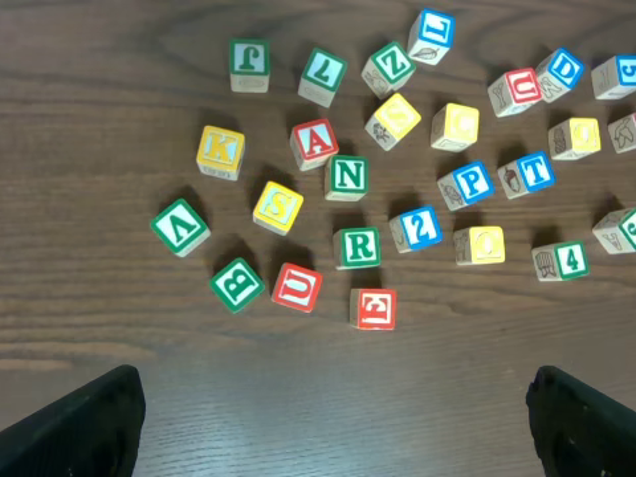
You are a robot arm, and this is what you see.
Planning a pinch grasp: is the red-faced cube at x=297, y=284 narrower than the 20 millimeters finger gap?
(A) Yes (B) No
(B) No
